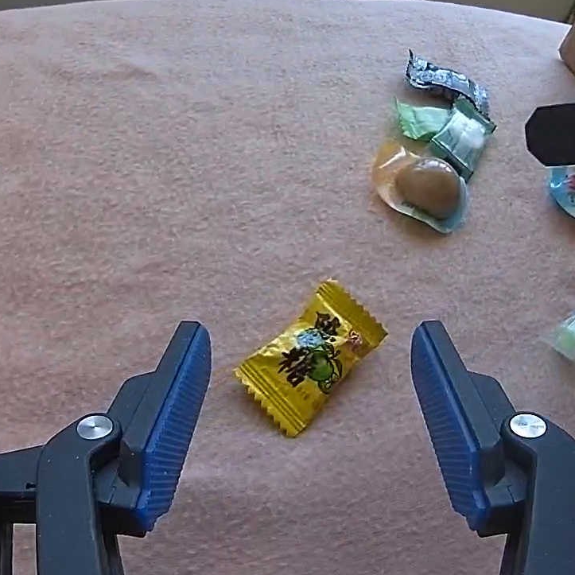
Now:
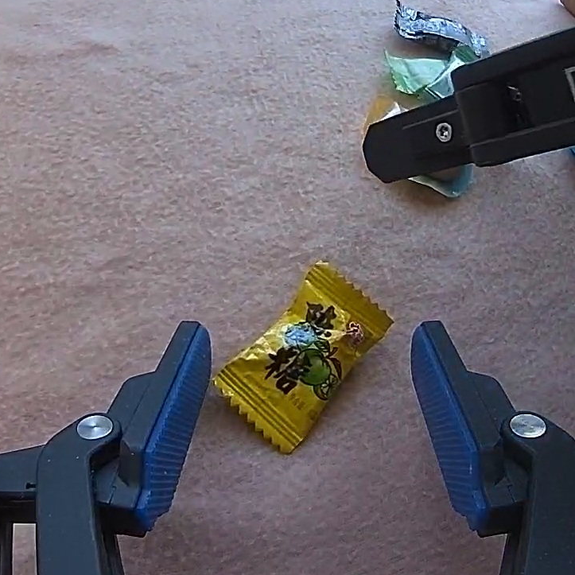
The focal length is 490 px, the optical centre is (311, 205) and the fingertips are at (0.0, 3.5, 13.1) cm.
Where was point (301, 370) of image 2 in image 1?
[309, 367]
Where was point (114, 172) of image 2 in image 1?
[154, 187]
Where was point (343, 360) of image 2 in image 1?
[344, 362]
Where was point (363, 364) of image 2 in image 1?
[359, 367]
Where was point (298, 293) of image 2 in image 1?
[309, 304]
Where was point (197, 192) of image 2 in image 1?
[226, 212]
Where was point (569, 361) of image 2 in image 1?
[537, 381]
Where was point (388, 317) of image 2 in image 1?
[383, 330]
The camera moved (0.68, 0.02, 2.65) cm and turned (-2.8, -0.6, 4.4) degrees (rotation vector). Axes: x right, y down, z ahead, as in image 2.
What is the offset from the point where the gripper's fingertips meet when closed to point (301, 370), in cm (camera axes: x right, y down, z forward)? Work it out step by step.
Match in image 1: (309, 367)
Lens distortion: small
Without the rotation = (309, 367) rotated by (2.8, 0.6, -4.4) degrees = (325, 340)
Parallax in y = 340 - 370 = -30 px
Pixels from centre = 340 - 205 = 135 px
Depth = (focal length * move down - pixels from centre * move ahead) / parallax = (490 * 0.02 - 135 * 2.65) / (-30) = (9.8 - 357.75) / (-30) = -347.95 / (-30) = 11.6 cm
Right of the camera: about -0.2 cm
Down from the camera: about 4.1 cm
From the fingertips = (right, down, depth) - fingertips = (-0.2, 4.1, 11.6) - (0.0, 3.5, 13.1) = (-0.2, 0.6, -1.5) cm
If I closed now, would that point be between the fingertips? yes
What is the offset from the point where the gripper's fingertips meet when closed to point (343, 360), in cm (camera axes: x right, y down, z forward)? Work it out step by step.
Match in image 1: (344, 362)
Lens distortion: small
Without the rotation = (344, 362) rotated by (2.8, 0.6, -4.4) degrees = (360, 333)
Parallax in y = 333 - 360 = -27 px
Pixels from centre = 333 - 205 = 128 px
Depth = (focal length * move down - pixels from centre * move ahead) / parallax = (490 * 0.02 - 128 * 2.65) / (-27) = (9.8 - 339.2) / (-27) = -329.4 / (-27) = 12.2 cm
Right of the camera = (x - centre x) * depth / focal length = (343 - 311) * 12.2 / 490 = 0.8 cm
Down from the camera = (y - centre y) * depth / focal length = (360 - 205) * 12.2 / 490 = 3.9 cm
From the fingertips = (right, down, depth) - fingertips = (0.8, 3.9, 12.2) - (0.0, 3.5, 13.1) = (0.8, 0.4, -0.9) cm
If I closed now, would that point be between the fingertips? yes
